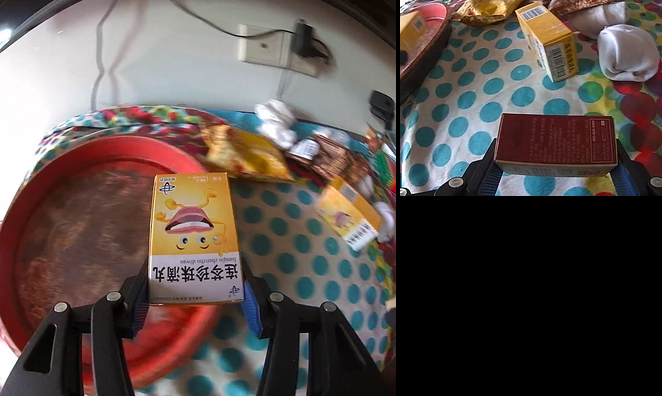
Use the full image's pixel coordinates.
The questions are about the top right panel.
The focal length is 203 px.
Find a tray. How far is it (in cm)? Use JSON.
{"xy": [402, 78], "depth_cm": 19.7}
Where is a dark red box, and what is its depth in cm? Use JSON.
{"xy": [556, 142], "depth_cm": 9.5}
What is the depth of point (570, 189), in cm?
13.7
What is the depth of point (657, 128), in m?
0.15
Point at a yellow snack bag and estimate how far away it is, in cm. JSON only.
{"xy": [487, 6], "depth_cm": 29.1}
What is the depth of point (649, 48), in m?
0.17
